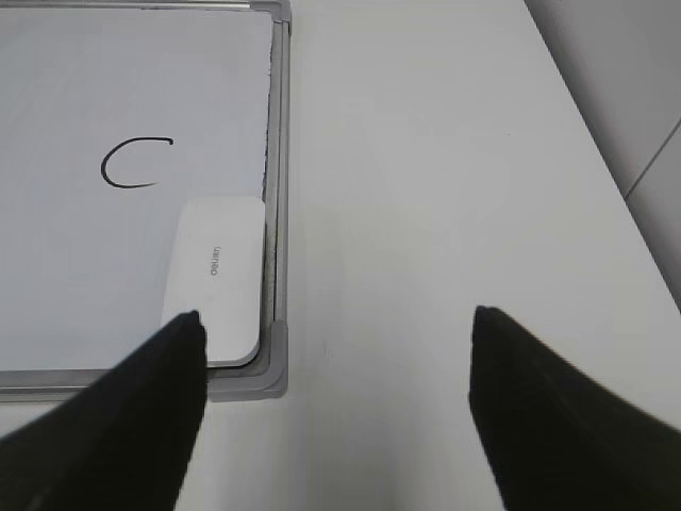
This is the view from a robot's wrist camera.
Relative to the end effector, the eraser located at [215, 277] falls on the left.
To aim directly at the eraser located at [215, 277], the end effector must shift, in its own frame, down.
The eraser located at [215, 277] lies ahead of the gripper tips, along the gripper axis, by 21.6 centimetres.
